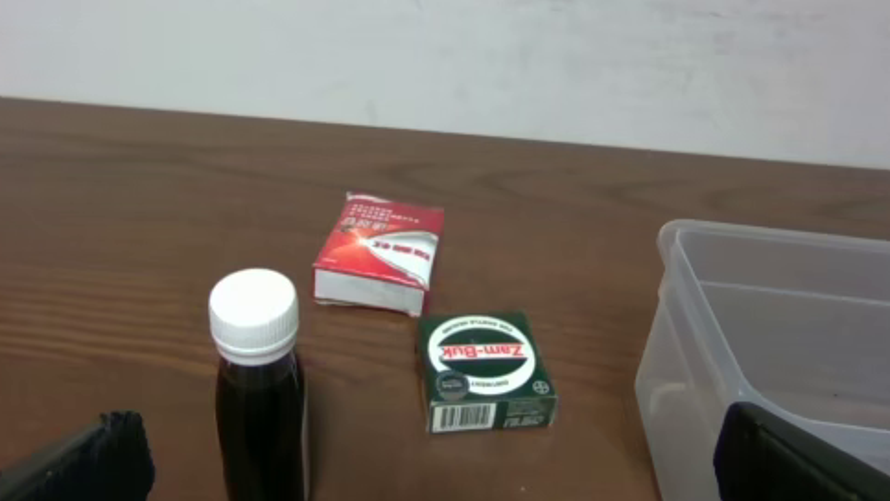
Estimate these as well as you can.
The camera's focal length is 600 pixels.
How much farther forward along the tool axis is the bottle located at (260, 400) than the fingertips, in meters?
0.089

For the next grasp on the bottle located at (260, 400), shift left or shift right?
left

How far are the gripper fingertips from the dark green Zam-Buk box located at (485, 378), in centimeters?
20.7

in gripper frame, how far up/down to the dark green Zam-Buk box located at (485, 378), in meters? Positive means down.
0.125

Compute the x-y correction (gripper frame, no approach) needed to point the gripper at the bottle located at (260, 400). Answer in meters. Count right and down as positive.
[-0.055, 0.074]

